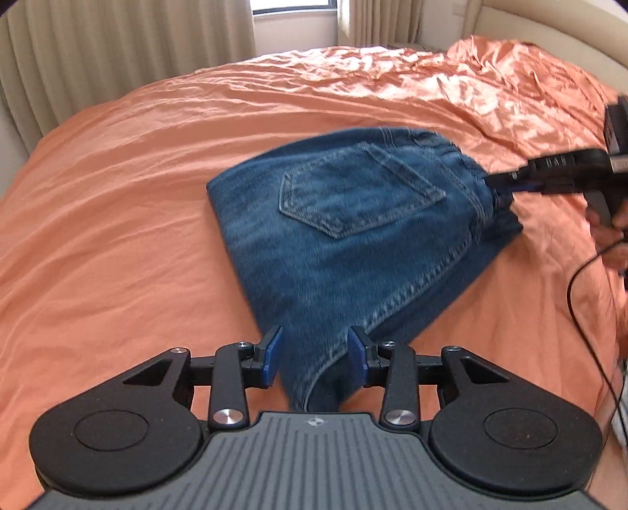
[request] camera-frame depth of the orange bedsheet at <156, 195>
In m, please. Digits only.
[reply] 0.364
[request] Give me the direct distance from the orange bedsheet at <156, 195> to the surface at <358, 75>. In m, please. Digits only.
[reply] 0.626
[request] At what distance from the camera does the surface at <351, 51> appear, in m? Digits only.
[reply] 0.916
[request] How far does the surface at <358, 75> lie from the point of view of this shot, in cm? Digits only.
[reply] 68.0
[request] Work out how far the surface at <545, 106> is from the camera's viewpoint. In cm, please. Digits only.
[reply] 63.3
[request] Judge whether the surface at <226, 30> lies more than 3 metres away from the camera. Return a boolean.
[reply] False
